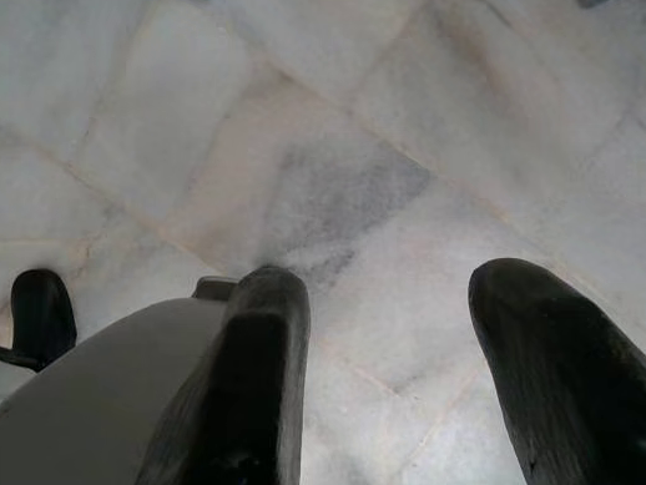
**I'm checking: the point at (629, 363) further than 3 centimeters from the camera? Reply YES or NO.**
YES

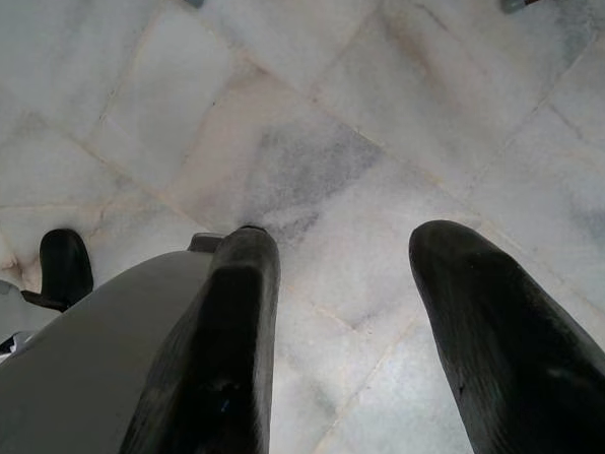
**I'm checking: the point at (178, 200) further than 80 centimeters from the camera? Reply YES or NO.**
NO

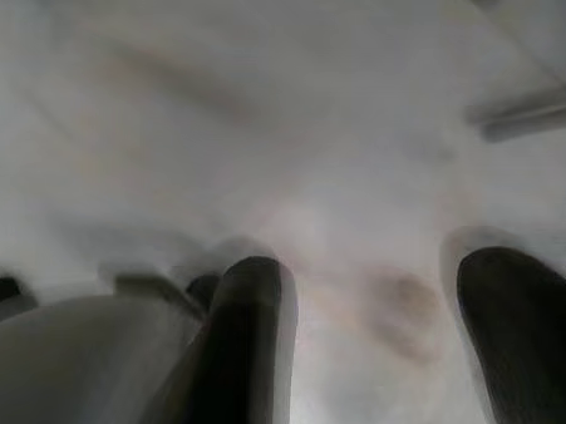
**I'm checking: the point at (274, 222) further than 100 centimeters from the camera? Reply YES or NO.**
NO

